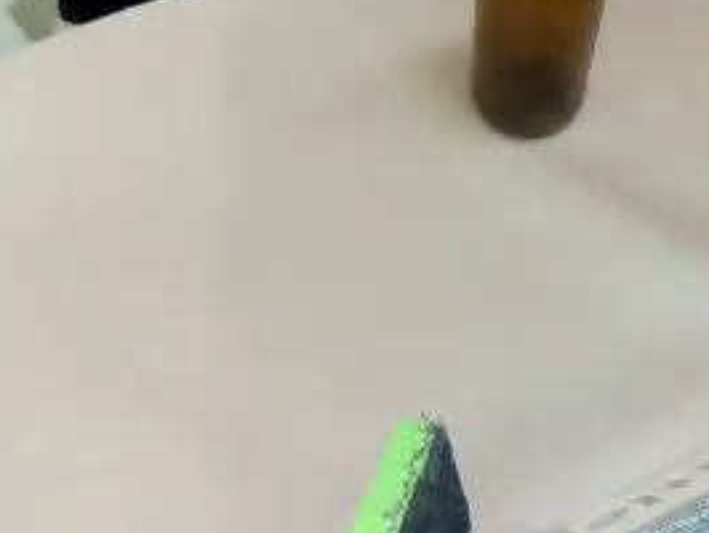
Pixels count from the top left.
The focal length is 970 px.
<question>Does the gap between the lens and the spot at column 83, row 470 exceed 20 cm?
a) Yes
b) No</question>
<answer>a) Yes</answer>
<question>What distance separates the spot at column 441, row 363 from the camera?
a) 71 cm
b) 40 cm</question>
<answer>b) 40 cm</answer>
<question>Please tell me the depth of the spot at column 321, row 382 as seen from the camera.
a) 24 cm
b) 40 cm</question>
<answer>b) 40 cm</answer>
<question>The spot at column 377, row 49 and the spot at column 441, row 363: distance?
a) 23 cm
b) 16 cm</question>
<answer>b) 16 cm</answer>
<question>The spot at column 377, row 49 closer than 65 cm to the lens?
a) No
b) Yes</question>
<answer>b) Yes</answer>
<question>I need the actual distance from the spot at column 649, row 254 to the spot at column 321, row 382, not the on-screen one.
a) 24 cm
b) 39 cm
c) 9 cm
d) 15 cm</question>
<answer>d) 15 cm</answer>
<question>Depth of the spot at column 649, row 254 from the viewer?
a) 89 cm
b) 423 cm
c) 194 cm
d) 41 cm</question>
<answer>d) 41 cm</answer>
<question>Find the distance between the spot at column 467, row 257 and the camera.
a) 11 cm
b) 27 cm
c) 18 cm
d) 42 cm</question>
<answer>d) 42 cm</answer>
